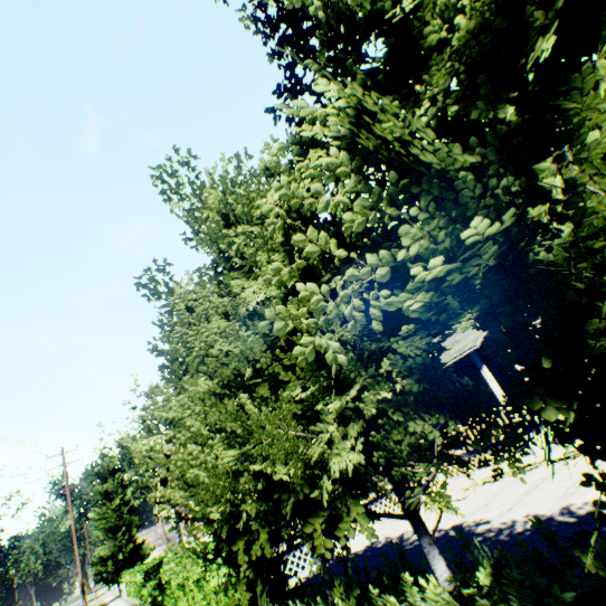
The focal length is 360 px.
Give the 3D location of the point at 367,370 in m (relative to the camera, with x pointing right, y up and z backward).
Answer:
(0.62, -0.67, -3.47)

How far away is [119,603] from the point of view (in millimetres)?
30957

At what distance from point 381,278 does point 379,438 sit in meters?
1.39

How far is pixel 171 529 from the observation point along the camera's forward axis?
19.1 feet

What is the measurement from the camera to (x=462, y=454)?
15.7m

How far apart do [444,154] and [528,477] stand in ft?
43.2

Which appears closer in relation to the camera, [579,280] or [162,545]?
[579,280]

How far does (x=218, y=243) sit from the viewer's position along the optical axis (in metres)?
4.94

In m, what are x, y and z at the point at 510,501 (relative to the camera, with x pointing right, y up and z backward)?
(5.65, -5.43, -9.63)

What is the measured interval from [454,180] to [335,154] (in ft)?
1.94

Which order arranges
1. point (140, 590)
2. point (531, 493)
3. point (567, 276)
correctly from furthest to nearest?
point (140, 590)
point (531, 493)
point (567, 276)

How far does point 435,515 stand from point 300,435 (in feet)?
35.4

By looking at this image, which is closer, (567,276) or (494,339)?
(567,276)

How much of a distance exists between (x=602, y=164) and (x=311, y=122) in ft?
5.37

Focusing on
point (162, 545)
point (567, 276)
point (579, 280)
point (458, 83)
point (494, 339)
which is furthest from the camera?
point (162, 545)

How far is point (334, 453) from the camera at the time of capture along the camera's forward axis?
329cm

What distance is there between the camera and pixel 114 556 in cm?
4023

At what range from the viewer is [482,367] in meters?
14.5

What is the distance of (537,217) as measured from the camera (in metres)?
1.67

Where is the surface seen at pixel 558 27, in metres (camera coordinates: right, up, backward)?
(1.20, 1.29, -1.76)

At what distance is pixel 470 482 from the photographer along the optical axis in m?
14.2

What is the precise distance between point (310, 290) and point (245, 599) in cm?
682

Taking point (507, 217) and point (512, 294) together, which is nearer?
point (507, 217)
